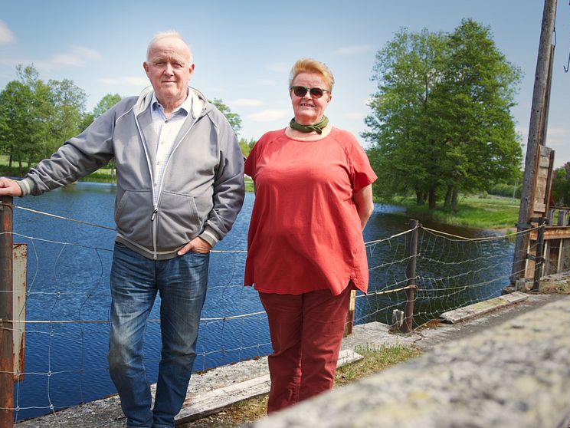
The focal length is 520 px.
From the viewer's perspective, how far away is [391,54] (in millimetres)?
32926

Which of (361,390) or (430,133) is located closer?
(361,390)

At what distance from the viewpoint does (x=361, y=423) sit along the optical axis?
1.53ft

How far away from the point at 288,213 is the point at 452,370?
1.80 metres

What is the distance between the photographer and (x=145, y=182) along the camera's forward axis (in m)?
2.40

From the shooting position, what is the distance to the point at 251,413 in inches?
125

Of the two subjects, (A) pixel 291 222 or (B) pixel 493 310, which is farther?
(B) pixel 493 310

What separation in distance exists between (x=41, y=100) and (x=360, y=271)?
177 feet

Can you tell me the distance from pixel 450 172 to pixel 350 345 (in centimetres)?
2457

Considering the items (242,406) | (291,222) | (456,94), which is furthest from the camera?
(456,94)

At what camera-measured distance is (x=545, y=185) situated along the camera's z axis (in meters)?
8.67

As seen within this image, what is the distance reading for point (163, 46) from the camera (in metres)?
2.39

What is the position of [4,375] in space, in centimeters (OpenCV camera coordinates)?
(-142, 82, 262)

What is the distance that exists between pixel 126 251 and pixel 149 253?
13 cm

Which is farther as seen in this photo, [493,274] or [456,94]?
[456,94]

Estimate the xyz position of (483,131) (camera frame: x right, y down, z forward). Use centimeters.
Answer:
(1029, -428, 2702)

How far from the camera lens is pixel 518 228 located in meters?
8.64

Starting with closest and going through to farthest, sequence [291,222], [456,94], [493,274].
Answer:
[291,222] < [493,274] < [456,94]

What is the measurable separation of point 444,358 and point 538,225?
8.73 metres

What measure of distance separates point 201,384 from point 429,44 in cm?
3171

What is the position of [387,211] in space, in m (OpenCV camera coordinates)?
(6.42, -0.17, 32.61)

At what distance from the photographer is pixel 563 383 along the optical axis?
1.85 feet

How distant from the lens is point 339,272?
240cm
